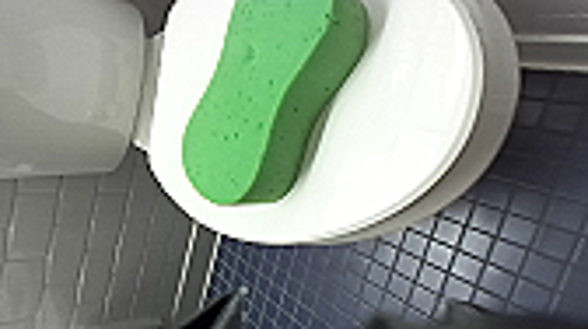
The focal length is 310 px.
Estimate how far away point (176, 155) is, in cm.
44.5
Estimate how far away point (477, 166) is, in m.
0.257
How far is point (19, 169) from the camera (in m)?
0.511
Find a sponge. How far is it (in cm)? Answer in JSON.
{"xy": [295, 40], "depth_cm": 24.5}
